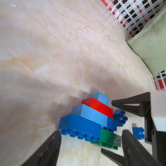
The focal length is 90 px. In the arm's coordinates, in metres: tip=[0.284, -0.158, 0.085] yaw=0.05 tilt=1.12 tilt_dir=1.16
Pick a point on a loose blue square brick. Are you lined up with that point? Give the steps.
Loose blue square brick: pixel (119, 117)
Where the gripper would land if lowered straight down: (67, 134)
Offset right in the picture ≈ 0.139 m
Offset up in the picture ≈ 0.034 m
Picture right, in the arm's axes = (cos(yaw), sin(yaw)) = (cos(0.05), sin(0.05)) = (0.999, 0.050)
Picture up, in the arm's axes = (-sin(yaw), cos(yaw)) = (-0.050, 0.999)
Move = offset right × picture right + offset up × picture up = 0.139 × (0.999, 0.050) + 0.034 × (-0.050, 0.999) = (0.137, 0.041) m
Target = tip + move = (0.284, -0.158) + (0.137, 0.041) = (0.421, -0.117) m
Distance to move = √(0.137² + 0.041²) = 0.143 m
Lined up (within 0.02 m)? 0.143 ≥ 0.02, so no
